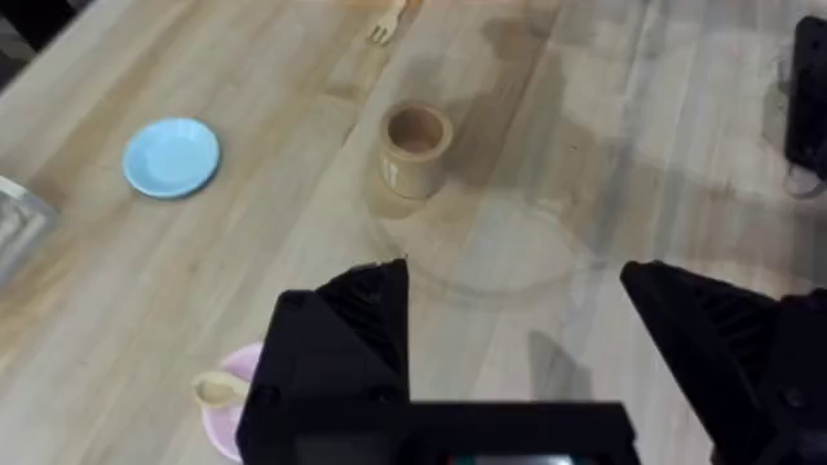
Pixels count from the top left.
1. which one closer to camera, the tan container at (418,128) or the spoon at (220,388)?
The spoon, it seems.
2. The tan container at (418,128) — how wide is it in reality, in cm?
Approximately 5.0 centimetres.
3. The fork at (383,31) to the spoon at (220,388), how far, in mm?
Estimated: 367 millimetres.
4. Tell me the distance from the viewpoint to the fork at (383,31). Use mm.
It's 482 millimetres away.
